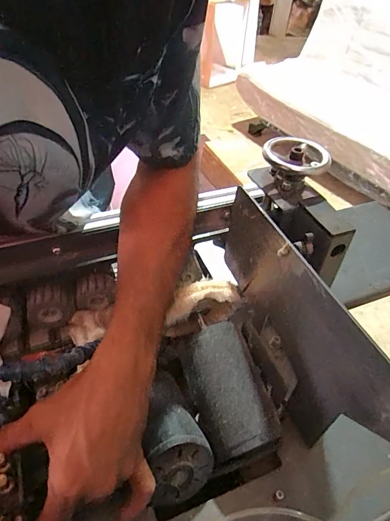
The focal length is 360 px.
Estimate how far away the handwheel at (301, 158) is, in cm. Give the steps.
Edge pixels: (262, 152), (331, 160)
Physical size: about 7.6 cm
Size in pixels = sqrt((331 - 262)^2 + (160 - 152)^2) = 69 px
Distance = focal length * physical size / size in pixels = 360 * 7.6 / 69 = 39.7 cm
